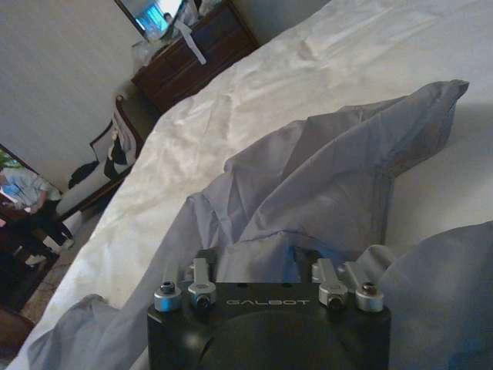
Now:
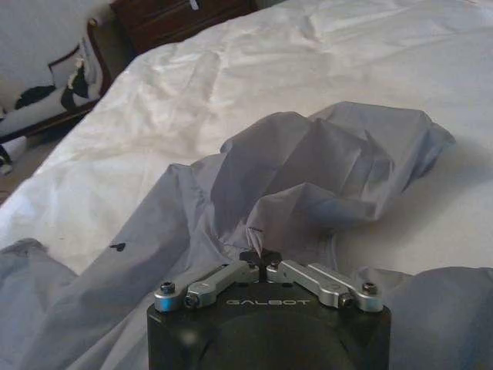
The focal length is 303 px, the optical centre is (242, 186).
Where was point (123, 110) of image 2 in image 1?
[155, 166]
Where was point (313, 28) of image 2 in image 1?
[310, 49]
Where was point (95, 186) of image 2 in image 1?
[139, 237]
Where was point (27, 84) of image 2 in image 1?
[75, 165]
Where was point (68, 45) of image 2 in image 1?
[103, 122]
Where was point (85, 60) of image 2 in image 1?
[119, 131]
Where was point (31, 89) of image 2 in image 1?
[79, 168]
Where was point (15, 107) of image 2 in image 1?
[69, 187]
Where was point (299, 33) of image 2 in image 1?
[298, 57]
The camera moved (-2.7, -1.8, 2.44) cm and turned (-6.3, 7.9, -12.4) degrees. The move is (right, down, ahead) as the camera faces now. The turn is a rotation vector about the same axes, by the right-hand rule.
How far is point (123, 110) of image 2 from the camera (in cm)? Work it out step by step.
In image 1: (155, 166)
Lens distortion: small
Without the rotation = (155, 166) rotated by (6.3, -7.9, 12.4) degrees = (117, 106)
Shift in x = 117 - 123 = -6 px, too small to triangulate
Depth by eye ≈ 87.3 cm
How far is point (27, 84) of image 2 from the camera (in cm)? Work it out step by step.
In image 1: (75, 165)
Lens distortion: small
Without the rotation = (75, 165) rotated by (6.3, -7.9, 12.4) degrees = (25, 83)
Shift in x = 25 - 27 = -2 px, too small to triangulate
Depth by eye ≈ 348.0 cm
